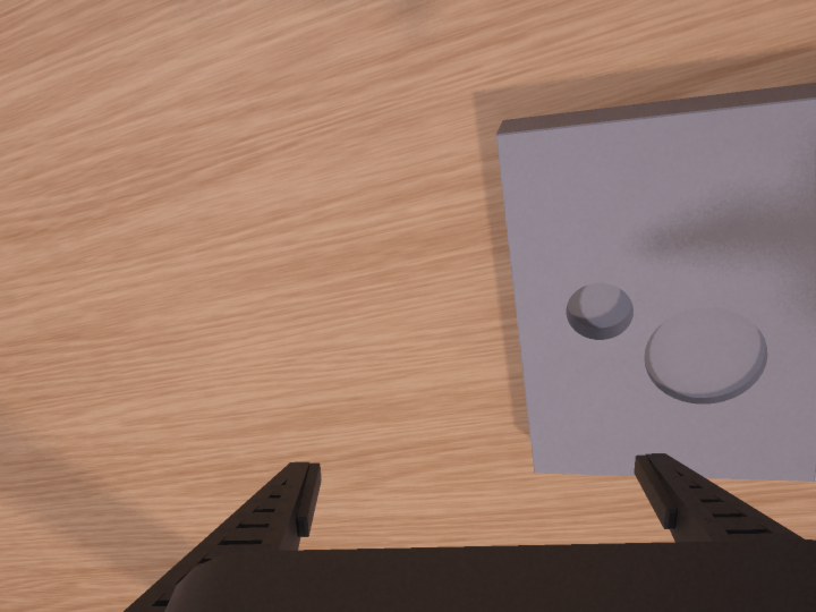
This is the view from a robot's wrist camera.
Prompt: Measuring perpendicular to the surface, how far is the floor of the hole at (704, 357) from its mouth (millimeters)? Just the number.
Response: 4

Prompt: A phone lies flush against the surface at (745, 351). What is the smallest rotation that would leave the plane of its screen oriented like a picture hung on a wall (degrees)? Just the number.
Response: 90

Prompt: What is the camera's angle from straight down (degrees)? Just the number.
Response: 32

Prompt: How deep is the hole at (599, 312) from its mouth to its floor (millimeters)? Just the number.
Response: 9

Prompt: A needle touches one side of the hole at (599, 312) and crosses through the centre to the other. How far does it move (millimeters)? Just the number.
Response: 23

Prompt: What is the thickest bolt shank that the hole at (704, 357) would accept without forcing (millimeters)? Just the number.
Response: 40

